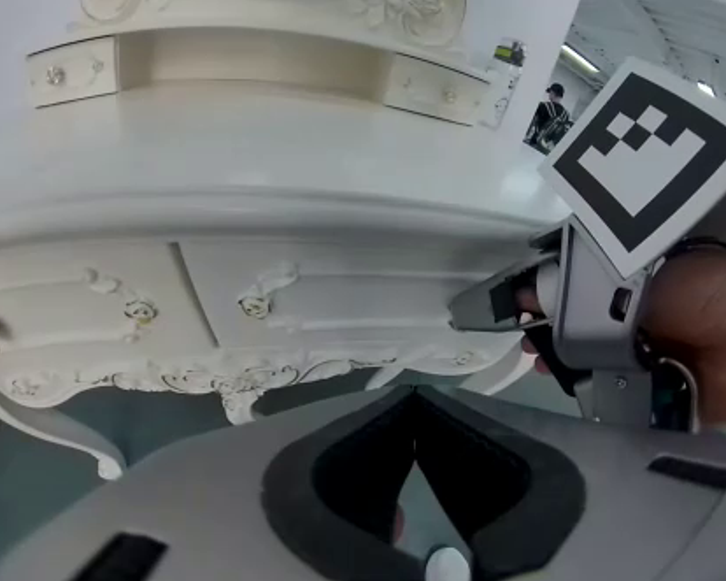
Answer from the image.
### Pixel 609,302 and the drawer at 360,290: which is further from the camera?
The drawer at 360,290 is further.

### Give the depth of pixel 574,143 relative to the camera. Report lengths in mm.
I'd estimate 73 mm.

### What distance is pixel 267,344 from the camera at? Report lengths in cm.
I'd say 22.6 cm.

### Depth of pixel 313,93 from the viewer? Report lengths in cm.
Pixel 313,93 sits about 32.3 cm away.

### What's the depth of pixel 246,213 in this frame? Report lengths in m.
Around 0.120 m.

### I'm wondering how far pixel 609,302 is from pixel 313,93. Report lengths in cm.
Roughly 41.6 cm in a straight line.

